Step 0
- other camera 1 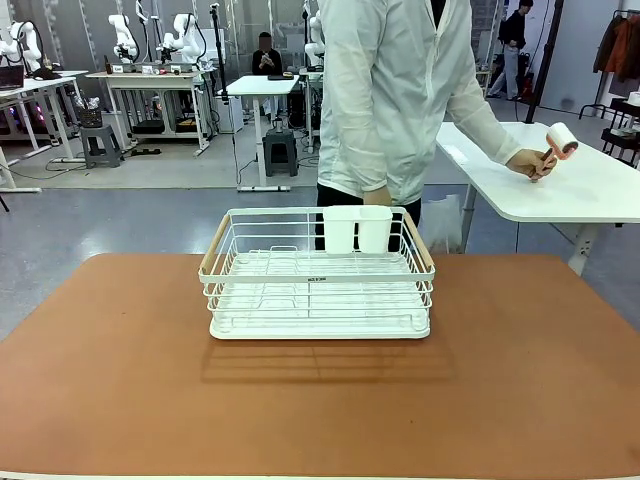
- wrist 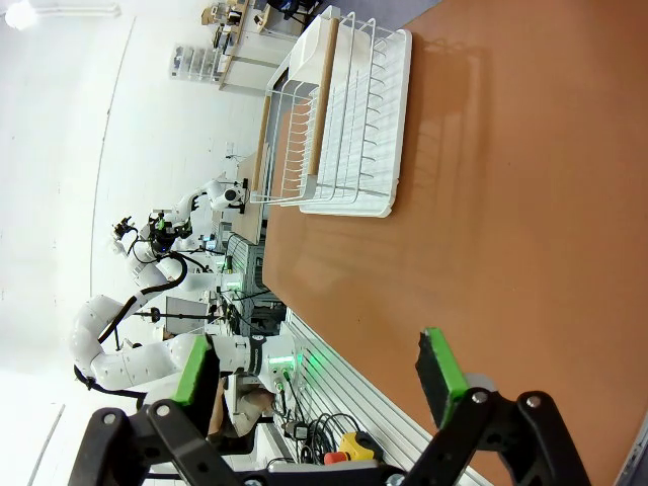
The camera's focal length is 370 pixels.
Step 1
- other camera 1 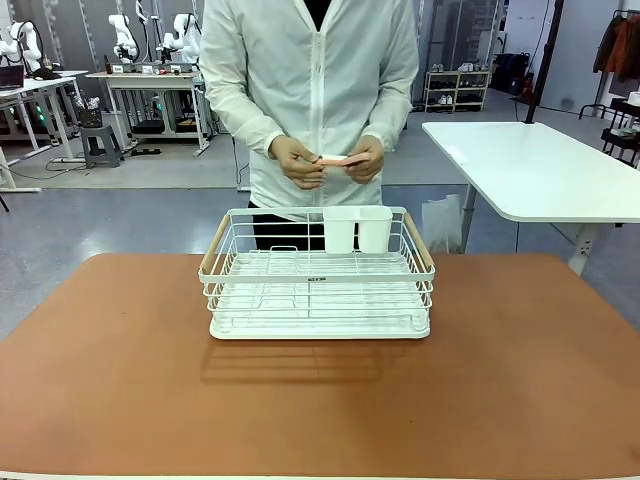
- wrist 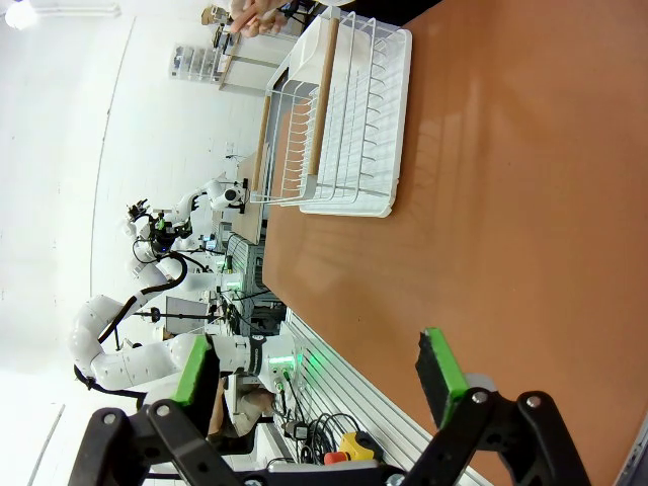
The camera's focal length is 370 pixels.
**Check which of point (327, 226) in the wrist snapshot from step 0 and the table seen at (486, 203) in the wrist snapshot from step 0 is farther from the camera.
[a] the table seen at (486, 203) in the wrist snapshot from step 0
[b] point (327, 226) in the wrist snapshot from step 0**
[b] point (327, 226) in the wrist snapshot from step 0

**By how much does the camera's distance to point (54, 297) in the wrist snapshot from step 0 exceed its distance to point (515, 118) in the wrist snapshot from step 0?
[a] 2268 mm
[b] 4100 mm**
[b] 4100 mm

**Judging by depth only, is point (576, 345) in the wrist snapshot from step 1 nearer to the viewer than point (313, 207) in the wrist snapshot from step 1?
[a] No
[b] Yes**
[b] Yes

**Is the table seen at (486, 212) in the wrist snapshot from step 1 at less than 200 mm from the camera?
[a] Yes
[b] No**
[b] No

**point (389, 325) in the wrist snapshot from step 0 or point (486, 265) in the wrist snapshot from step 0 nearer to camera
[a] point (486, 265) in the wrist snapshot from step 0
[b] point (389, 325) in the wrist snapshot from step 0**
[a] point (486, 265) in the wrist snapshot from step 0

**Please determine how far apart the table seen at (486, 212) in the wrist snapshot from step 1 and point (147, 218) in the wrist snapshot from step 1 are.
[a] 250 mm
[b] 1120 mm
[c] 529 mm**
[b] 1120 mm

